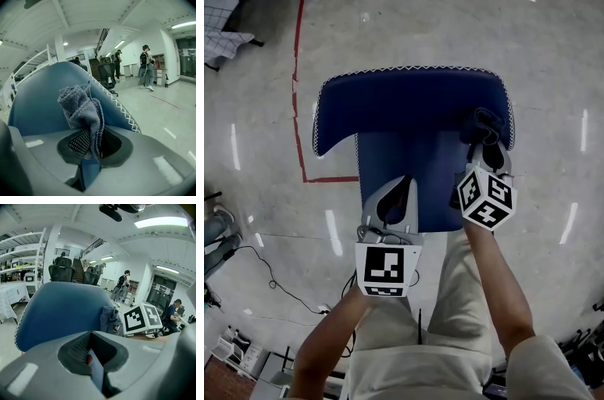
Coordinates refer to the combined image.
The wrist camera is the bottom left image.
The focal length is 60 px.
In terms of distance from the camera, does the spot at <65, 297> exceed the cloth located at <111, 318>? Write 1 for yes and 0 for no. 0
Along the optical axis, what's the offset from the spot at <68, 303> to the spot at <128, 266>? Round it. ~266 cm.
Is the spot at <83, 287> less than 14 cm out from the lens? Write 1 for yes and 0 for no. 0
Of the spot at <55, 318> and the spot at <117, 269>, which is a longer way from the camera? The spot at <117, 269>.
